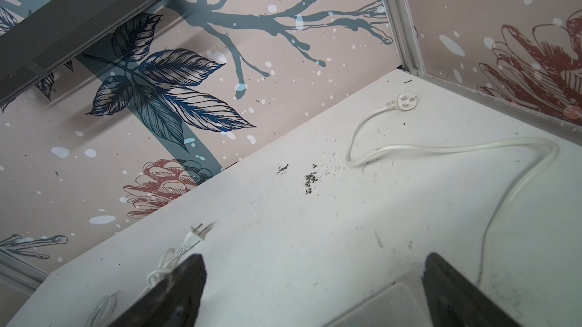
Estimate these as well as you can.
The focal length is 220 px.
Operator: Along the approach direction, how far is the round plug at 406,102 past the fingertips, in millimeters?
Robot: 313 millimeters
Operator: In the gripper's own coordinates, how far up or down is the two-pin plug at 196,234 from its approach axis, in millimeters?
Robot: Down 237 millimeters
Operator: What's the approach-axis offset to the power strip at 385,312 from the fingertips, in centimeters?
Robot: 4.7 centimeters
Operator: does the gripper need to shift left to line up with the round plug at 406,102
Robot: No
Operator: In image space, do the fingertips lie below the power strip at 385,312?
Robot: No
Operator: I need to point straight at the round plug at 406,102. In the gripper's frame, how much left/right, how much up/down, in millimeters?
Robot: Right 167 millimeters and down 36 millimeters
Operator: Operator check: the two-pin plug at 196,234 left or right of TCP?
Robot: Left
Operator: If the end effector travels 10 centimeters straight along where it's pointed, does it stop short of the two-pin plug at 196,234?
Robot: Yes
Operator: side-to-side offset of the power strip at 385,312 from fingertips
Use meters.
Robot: Right 0.064 meters
